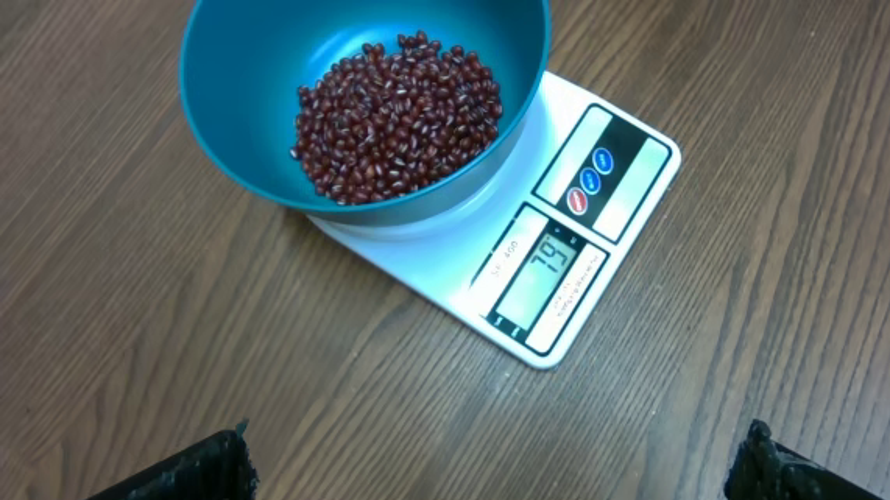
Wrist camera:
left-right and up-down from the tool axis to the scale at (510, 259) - Right 0.6 centimetres and down 3.9 centimetres
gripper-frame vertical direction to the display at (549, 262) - Down
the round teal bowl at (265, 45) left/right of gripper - Left
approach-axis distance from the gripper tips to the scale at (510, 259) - 18.3 centimetres
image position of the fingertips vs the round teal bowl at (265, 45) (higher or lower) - Lower
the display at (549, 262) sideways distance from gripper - Right 2.7 centimetres
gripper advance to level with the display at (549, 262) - 18.2 centimetres
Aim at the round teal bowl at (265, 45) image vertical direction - Up
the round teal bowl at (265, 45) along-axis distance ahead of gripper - 22.4 centimetres
